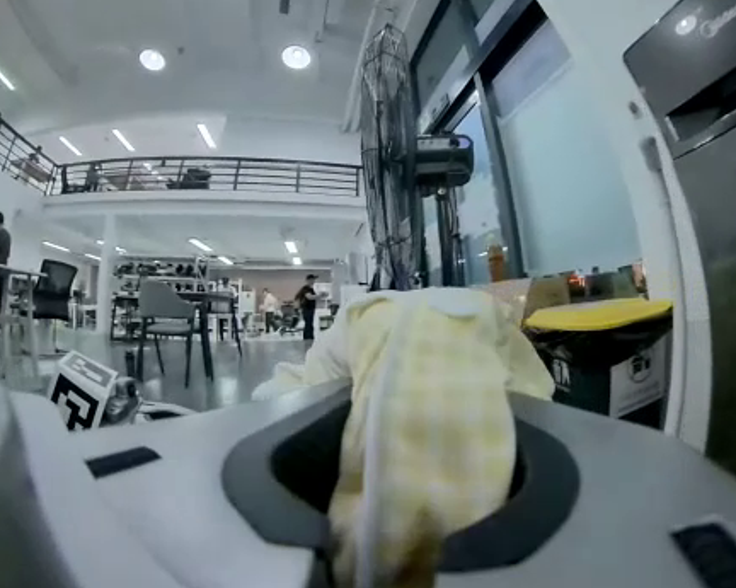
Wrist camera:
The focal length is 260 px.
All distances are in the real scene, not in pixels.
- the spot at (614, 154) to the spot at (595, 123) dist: 22 cm
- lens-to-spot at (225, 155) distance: 478 cm
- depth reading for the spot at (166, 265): 479 cm
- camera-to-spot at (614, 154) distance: 80 cm
